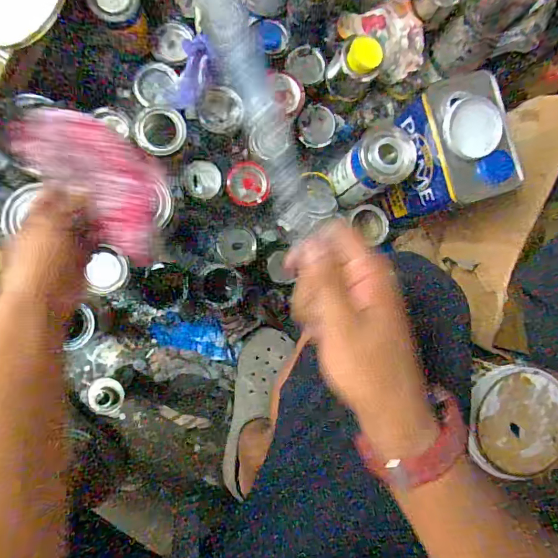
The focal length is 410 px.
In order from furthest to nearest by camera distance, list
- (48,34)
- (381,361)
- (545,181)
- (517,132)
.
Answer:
1. (517,132)
2. (545,181)
3. (48,34)
4. (381,361)

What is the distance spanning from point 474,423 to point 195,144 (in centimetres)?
58.6

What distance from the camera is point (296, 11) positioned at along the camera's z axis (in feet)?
2.14

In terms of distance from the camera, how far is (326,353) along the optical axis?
0.26m

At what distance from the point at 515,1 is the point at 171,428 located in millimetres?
868

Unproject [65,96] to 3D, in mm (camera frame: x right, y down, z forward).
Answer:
(-313, -268, 608)

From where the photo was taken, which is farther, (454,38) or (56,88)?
(454,38)

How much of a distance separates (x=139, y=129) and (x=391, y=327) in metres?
0.50

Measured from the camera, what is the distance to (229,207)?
692mm

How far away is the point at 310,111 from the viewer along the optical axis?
2.208 ft

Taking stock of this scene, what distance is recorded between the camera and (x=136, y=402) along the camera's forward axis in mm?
706

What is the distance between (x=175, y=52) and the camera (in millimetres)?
660

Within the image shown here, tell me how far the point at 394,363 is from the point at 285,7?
629mm

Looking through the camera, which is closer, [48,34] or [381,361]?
[381,361]

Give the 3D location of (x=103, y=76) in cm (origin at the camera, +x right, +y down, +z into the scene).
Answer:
(-26.7, -30.8, 62.9)

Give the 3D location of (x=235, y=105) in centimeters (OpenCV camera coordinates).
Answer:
(-7.0, -27.6, 65.6)

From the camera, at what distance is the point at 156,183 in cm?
61.5

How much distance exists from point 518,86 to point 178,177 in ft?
1.84

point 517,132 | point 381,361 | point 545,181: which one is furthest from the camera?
point 517,132

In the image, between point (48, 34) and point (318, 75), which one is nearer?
point (48, 34)

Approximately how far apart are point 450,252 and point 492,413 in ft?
0.91

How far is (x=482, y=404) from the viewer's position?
58.6 centimetres

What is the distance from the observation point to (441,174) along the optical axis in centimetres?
56.3
